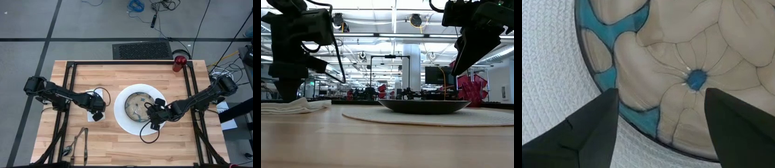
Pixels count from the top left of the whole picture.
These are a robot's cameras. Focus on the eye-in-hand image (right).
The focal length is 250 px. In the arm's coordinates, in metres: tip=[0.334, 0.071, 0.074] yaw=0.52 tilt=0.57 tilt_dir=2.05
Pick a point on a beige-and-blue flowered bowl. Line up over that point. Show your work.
Beige-and-blue flowered bowl: pixel (728, 15)
Spot straight below the gripper: (649, 101)
Offset right in the picture: about 0.062 m
Offset up in the picture: about 0.066 m
Picture right, in the arm's axes = (cos(yaw), sin(yaw)) = (cos(0.52), sin(0.52)) = (0.868, 0.497)
Picture up, in the arm's axes = (-sin(yaw), cos(yaw)) = (-0.497, 0.868)
Move = offset right * picture right + offset up * picture up = 0.062 * (0.868, 0.497) + 0.066 * (-0.497, 0.868) = (0.021, 0.088) m
Goal = tip + move = (0.334, 0.071) + (0.021, 0.088) = (0.355, 0.159) m
Length of the move = sqrt(0.021^2 + 0.088^2) = 0.090 m
Lined up to begin with (within 0.02 m)? 0.090 >= 0.02, so no
